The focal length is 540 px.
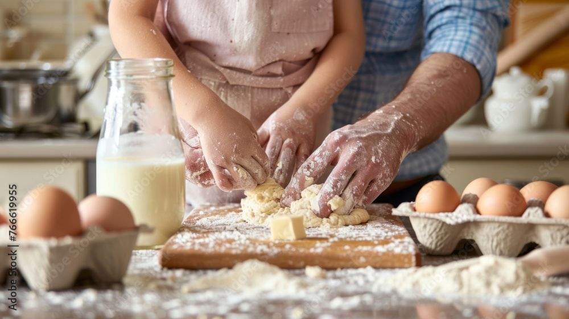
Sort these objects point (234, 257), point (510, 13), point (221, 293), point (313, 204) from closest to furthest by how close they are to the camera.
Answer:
point (221, 293), point (234, 257), point (313, 204), point (510, 13)

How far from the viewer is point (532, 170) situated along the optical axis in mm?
2146

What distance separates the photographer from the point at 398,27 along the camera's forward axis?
1254mm

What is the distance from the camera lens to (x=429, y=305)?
1.81ft

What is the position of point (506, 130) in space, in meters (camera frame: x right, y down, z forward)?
(1.01, -0.13, 2.46)

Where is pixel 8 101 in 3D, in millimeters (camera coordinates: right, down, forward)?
(-1109, -232, 2172)

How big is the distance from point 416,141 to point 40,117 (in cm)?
177

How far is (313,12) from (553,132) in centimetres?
186

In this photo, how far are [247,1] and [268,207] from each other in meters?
0.39

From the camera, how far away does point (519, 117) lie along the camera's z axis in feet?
8.01

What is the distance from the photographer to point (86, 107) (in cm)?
282

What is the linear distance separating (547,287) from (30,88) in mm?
2069

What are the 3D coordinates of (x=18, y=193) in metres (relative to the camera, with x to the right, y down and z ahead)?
(-1.06, 0.14, 2.16)

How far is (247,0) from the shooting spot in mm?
1014

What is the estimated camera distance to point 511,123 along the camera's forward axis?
8.03 ft

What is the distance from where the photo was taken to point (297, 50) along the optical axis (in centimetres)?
106

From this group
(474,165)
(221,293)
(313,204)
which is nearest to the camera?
(221,293)

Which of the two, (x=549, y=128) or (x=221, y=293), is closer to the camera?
(x=221, y=293)

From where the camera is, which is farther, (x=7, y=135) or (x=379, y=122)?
(x=7, y=135)

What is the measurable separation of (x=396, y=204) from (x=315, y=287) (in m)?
0.67

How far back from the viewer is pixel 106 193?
0.79 metres

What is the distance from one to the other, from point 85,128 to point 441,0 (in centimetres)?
169

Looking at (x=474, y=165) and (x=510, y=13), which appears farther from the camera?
(x=510, y=13)
